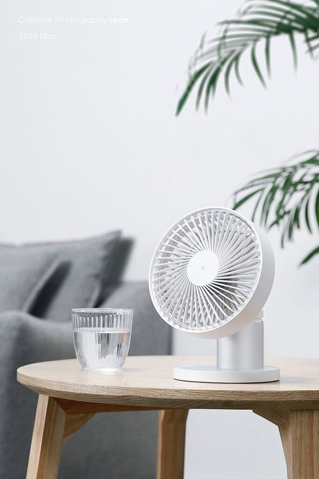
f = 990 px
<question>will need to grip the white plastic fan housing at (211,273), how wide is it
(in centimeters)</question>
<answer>17.4 centimeters</answer>
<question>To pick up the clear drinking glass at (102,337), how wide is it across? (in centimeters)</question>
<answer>8.2 centimeters</answer>
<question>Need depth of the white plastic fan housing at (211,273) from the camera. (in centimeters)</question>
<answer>132.5 centimeters</answer>
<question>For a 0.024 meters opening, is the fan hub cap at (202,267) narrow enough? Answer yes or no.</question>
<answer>no</answer>
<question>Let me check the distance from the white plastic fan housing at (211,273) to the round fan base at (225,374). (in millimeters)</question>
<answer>136 millimeters</answer>
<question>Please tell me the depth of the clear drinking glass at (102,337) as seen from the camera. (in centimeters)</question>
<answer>142.7 centimeters</answer>
